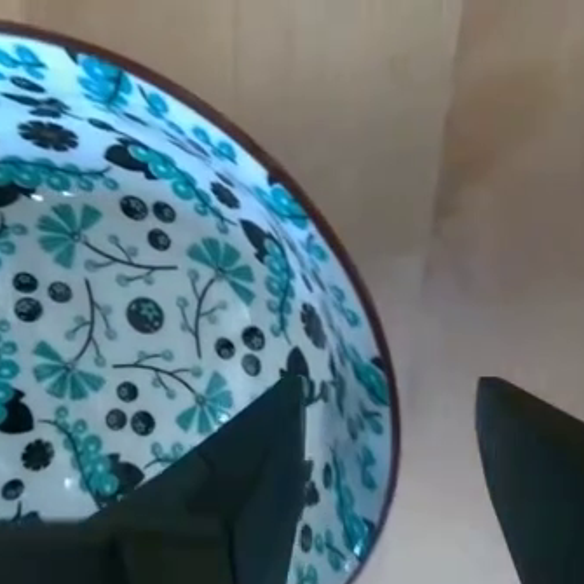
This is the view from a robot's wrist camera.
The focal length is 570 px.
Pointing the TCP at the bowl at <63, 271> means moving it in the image up.
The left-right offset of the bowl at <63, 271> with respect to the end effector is 0.08 m left.
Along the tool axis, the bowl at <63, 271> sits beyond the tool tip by 0.04 m.
